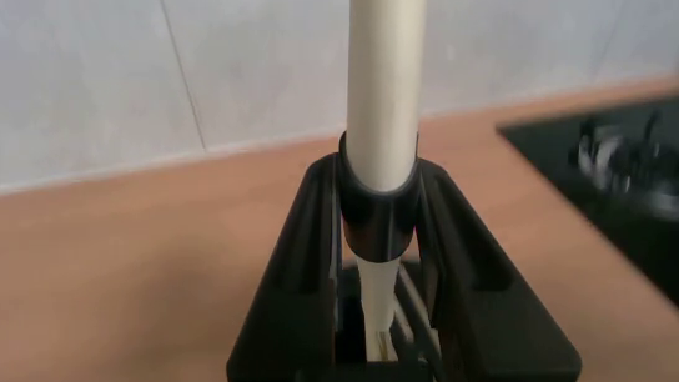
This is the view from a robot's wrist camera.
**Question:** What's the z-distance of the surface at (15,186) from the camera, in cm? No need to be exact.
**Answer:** 61 centimetres.

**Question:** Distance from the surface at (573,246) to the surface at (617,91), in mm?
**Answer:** 557 millimetres.

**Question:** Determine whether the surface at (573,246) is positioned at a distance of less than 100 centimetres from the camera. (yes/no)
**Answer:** Yes.

